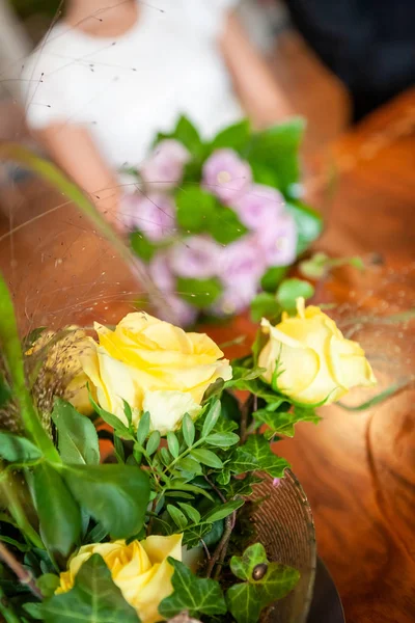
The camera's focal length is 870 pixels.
- Report the depth value at the purple flower seen at column 258, row 206.
- Looking through the camera, the purple flower seen at column 258, row 206 is about 30.4 inches away.
- Does the gap between the lens and the green leaf seen at column 56, row 511 exceed 20 inches? Write 1 for yes and 0 for no.
- 0
- Could you estimate how far the pink flower seen at column 278, row 240 is from the camera?
- The distance between the lens and the pink flower seen at column 278, row 240 is 31.0 inches.
- How far into the scene is the ivy leaf seen at column 90, row 598, counting from the camera?
- The camera sees the ivy leaf seen at column 90, row 598 at a depth of 17.0 inches.
- Tell me the distance from the viewpoint to pixel column 67, row 249.
- The distance between the lens and pixel column 67, row 249 is 19.1 inches.
- Could you estimate how far the yellow rose seen at column 153, row 370 is from the camera?
- The distance between the camera and the yellow rose seen at column 153, row 370 comes out to 18.5 inches.
- Length of the straight line joining the green leaf seen at column 56, row 511 and the ivy leaf seen at column 90, row 598?
- The green leaf seen at column 56, row 511 and the ivy leaf seen at column 90, row 598 sit about 1.8 inches from each other.
